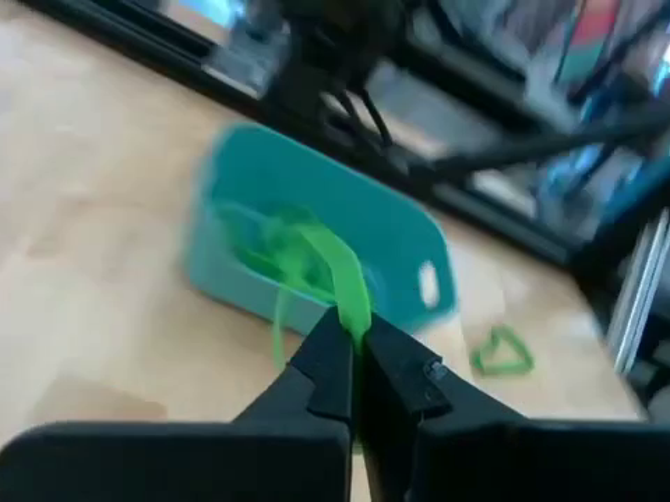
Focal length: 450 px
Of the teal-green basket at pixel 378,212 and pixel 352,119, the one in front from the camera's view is the teal-green basket at pixel 378,212.
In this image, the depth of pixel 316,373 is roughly 3 in.
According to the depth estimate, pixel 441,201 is 18 in from the camera.
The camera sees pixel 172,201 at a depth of 11 in.
